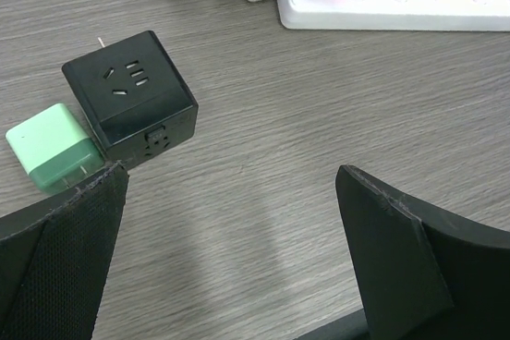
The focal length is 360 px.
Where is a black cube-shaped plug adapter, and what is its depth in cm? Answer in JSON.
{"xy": [137, 102], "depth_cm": 20.6}
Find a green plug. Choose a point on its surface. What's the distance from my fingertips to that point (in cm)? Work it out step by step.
Where the fingertips would meet: at (235, 175), depth: about 14.9 cm
Green plug: at (56, 152), depth: about 21.8 cm
Ahead = object depth - fingertip depth = 21.8 - 14.9 = 6.9 cm
Right of the fingertips: about -11.0 cm
Down from the fingertips: about -0.5 cm
Total distance = sqrt(ahead^2 + right^2 + down^2) = sqrt(6.9^2 + (-11.0)^2 + (-0.5)^2) = 13.0 cm
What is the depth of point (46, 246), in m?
0.087
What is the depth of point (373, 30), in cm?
32.8
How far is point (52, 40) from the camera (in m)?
0.272
